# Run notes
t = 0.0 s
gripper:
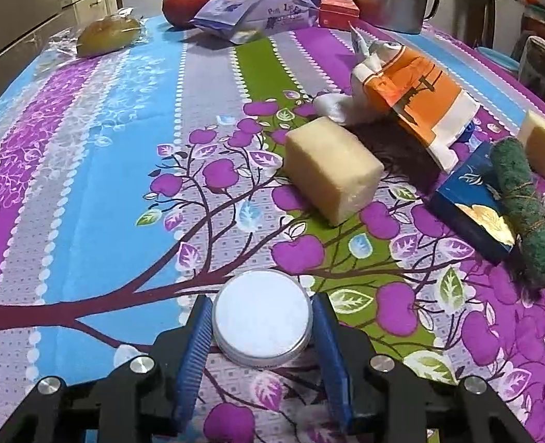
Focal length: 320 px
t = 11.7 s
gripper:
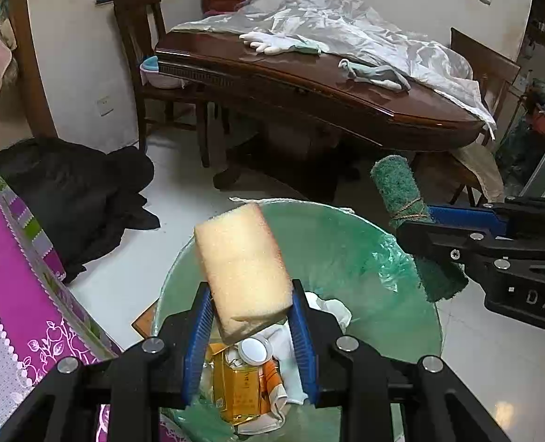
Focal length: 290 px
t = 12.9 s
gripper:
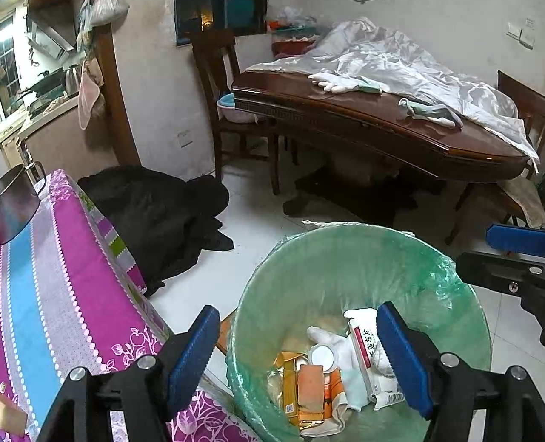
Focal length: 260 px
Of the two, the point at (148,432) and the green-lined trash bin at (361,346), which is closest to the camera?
The point at (148,432)
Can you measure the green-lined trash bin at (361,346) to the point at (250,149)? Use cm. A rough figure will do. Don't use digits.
One hundred sixty-nine centimetres
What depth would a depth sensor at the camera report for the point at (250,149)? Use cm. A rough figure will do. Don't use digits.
One hundred eighty-one centimetres
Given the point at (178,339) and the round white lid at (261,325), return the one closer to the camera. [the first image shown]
The point at (178,339)
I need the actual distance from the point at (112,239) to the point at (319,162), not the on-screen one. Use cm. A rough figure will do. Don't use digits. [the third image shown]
One hundred forty-two centimetres
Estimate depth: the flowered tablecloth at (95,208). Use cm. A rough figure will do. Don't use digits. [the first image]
Sixteen centimetres
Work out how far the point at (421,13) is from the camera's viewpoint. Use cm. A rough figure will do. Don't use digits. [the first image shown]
Forty-one centimetres
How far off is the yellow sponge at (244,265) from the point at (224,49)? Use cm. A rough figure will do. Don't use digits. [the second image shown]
Sixty-five centimetres
